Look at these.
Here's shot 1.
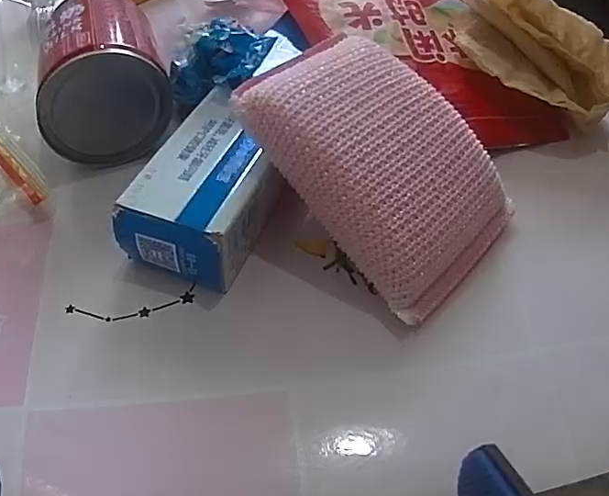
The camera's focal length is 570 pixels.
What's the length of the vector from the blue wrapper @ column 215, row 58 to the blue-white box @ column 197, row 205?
3.4 in
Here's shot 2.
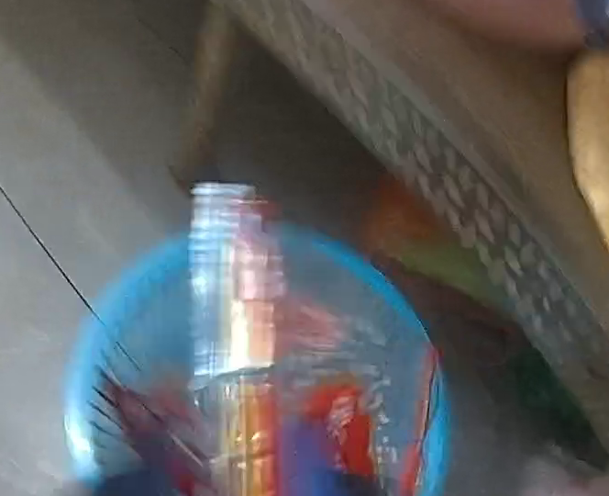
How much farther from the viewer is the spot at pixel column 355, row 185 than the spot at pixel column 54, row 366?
5.7 in
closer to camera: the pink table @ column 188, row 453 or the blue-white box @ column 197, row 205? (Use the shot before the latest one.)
the pink table
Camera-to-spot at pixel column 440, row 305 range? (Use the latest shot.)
23.6 in
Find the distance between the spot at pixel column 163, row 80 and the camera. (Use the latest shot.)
25.8 in
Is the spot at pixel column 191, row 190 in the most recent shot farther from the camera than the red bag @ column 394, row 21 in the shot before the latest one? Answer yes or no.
yes
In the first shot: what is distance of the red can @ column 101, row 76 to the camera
9.0 in
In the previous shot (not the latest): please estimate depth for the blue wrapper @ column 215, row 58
9.7 in
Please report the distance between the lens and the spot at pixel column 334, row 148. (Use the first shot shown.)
7.6 in
